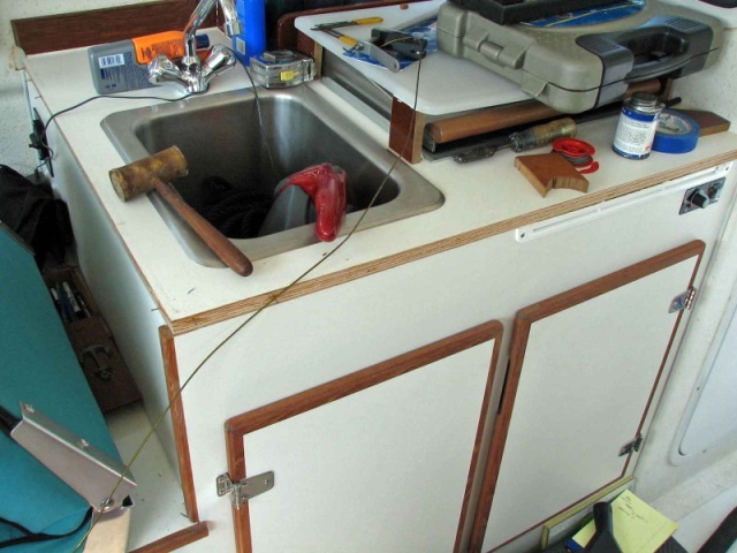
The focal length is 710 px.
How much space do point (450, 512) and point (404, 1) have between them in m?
0.99

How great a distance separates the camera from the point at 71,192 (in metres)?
1.25

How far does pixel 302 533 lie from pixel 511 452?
0.43 meters

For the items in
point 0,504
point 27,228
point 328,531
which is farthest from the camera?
point 27,228

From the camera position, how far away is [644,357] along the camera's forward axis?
53.7 inches

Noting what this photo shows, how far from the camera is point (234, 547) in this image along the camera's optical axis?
104cm

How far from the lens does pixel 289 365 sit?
0.90m

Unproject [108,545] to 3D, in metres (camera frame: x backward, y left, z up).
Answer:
(-0.91, 0.33, -0.34)

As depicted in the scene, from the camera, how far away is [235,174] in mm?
1360

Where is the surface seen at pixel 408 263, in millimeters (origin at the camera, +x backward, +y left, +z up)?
(-911, -51, 17)

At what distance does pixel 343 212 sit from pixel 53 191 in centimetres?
86

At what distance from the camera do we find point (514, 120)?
3.67 ft

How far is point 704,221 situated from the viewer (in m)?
1.25

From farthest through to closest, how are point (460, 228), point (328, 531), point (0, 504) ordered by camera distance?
point (328, 531), point (460, 228), point (0, 504)

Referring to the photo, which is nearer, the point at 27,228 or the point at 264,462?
the point at 264,462

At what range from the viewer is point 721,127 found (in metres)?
1.20

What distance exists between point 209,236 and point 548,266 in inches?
20.7

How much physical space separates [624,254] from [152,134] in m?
0.81

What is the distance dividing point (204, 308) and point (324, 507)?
0.45 m

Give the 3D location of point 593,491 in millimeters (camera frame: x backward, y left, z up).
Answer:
(-1582, -502, -479)

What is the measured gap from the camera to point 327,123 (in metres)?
1.20
